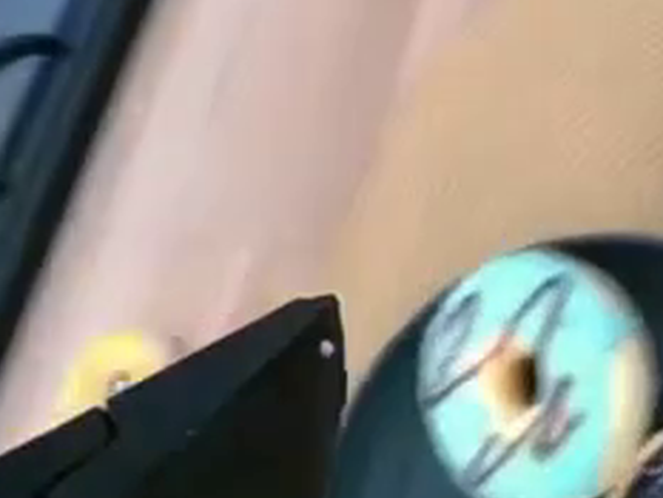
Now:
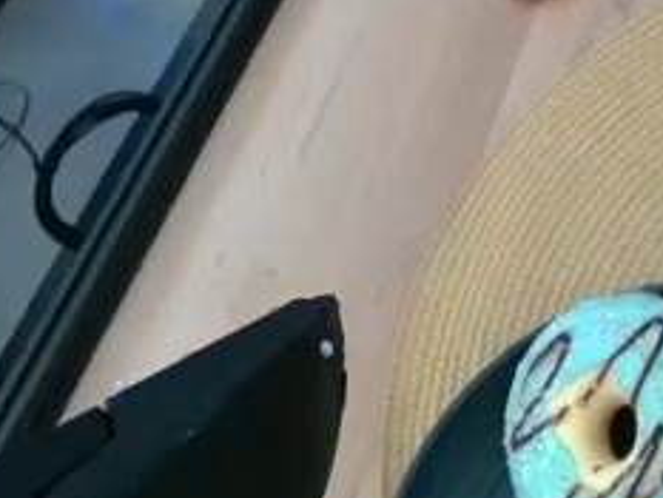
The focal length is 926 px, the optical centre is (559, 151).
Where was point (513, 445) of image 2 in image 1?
[429, 401]
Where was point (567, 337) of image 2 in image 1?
[476, 298]
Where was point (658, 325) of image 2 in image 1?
[561, 284]
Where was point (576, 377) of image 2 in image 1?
[485, 335]
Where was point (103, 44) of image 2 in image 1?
out of view
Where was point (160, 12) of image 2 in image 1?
out of view
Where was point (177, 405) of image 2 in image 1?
on the gripper
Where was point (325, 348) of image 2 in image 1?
on the gripper
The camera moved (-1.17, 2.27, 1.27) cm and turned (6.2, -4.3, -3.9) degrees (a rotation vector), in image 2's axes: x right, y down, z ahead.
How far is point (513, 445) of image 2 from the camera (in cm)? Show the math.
In image 1: (429, 401)
Lens distortion: small
Corrected for the turn = (429, 401) rotated by (-6.2, 4.3, 3.9) degrees = (475, 502)
Disparity in y = 502 − 445 = 57 px
Pixels from centre = 502 − 151 = 351 px
Depth = (focal length × move down − pixels from centre × move ahead) / disparity = (926 × 2.27 − 351 × 1.27) / 57 = (2102.02 − 445.77) / 57 = 1656.25 / 57 = 29.1 cm
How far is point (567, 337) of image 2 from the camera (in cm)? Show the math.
In image 1: (476, 298)
Lens distortion: small
Corrected for the turn = (476, 298) rotated by (-6.2, 4.3, 3.9) degrees = (531, 398)
Disparity in y = 398 − 337 = 61 px
Pixels from centre = 398 − 151 = 247 px
Depth = (focal length × move down − pixels from centre × move ahead) / disparity = (926 × 2.27 − 247 × 1.27) / 61 = (2102.02 − 313.69) / 61 = 1788.33 / 61 = 29.3 cm
